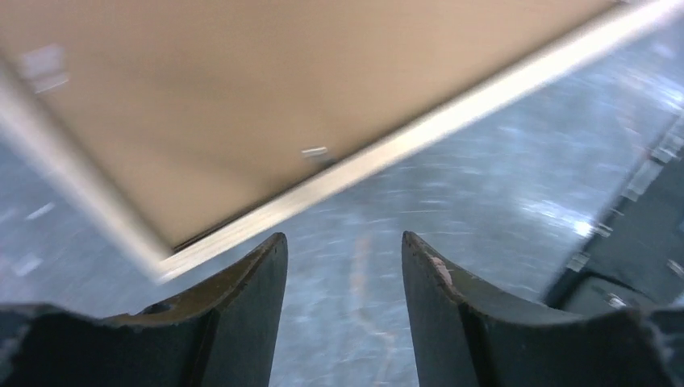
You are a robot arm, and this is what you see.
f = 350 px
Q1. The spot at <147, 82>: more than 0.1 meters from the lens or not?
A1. Yes.

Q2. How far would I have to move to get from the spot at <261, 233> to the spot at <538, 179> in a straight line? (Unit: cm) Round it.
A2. Approx. 20 centimeters.

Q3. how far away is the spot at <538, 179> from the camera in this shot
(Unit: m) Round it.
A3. Approx. 0.25 meters.

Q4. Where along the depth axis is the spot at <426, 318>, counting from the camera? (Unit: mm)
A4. Approx. 99 millimeters.

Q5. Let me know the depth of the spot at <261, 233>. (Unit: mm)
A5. Approx. 248 millimeters.

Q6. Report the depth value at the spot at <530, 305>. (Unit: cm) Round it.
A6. Approx. 7 centimeters.

